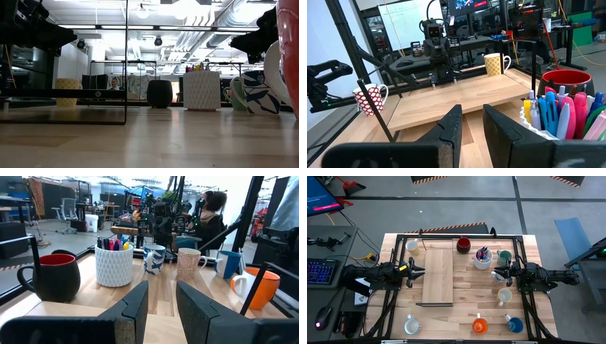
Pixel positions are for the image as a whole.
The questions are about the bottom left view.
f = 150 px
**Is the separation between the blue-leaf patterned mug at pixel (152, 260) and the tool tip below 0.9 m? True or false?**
True.

